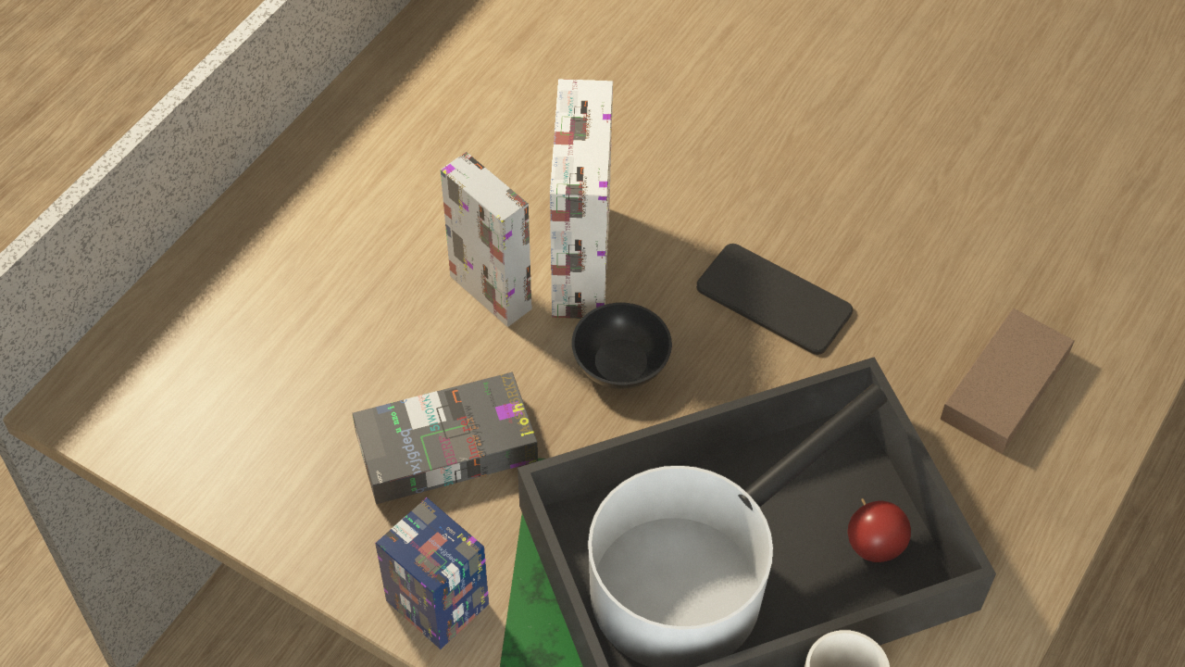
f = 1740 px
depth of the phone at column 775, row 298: 1.88 m
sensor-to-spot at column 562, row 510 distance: 1.73 m
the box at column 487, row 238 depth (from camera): 1.77 m
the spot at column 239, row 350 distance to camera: 1.85 m
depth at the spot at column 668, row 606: 1.67 m
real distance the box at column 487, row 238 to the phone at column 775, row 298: 0.33 m
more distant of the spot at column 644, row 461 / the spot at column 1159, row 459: the spot at column 1159, row 459
